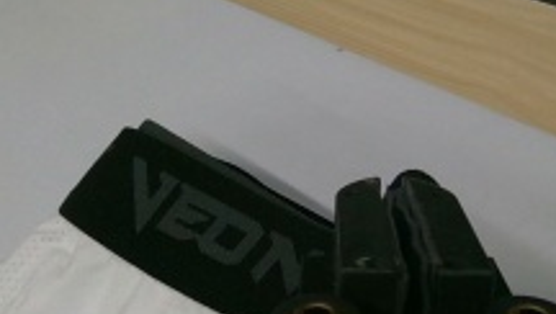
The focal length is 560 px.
Q1. Estimate the true distance between pixel x=323, y=124 and pixel x=214, y=245. Report lengths in metres. A rough figure will do.
A1. around 0.09 meters

Q2. what is distance between pixel x=426, y=135 and pixel x=122, y=310
Report lengths in metres. A rough figure will do.
A2. around 0.13 meters

Q3. Need depth of pixel x=315, y=194 from the camera. Report lengths in metres. A rough figure will do.
A3. around 0.22 meters

Q4. Who is nearer to the camera, pixel x=323, y=124 or pixel x=207, y=16?
A4. pixel x=323, y=124

Q5. Which one is less deep in the scene, pixel x=214, y=245 or pixel x=253, y=168?
A5. pixel x=214, y=245

Q6. Estimate the distance between the camera and pixel x=426, y=135. Report lengths in metres. A rough figure will do.
A6. around 0.22 meters

Q7. Taking depth into account, what's the distance between pixel x=315, y=194 and pixel x=207, y=16, in metres? A rough figure will do.
A7. around 0.14 meters

